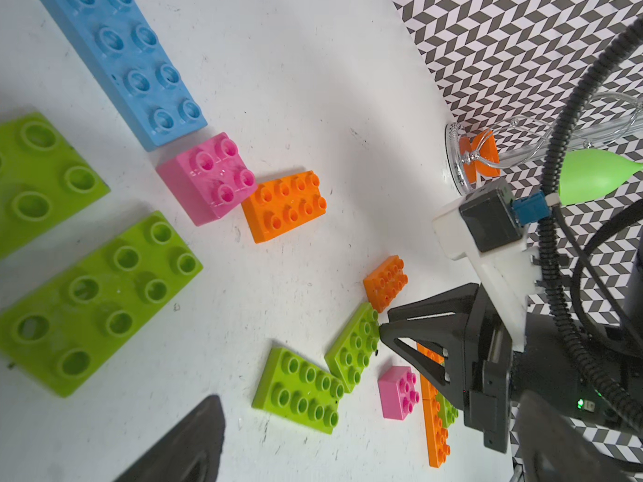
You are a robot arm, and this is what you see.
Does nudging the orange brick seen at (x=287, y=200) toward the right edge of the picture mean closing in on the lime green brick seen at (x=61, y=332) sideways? no
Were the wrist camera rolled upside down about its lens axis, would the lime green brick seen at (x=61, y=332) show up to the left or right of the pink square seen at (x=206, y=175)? right
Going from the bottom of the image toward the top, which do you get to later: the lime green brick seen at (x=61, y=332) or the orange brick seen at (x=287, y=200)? the orange brick
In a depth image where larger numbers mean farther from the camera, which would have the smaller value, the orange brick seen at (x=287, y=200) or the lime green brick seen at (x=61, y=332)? the lime green brick
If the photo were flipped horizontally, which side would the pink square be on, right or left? right
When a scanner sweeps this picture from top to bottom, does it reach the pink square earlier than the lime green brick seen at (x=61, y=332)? yes
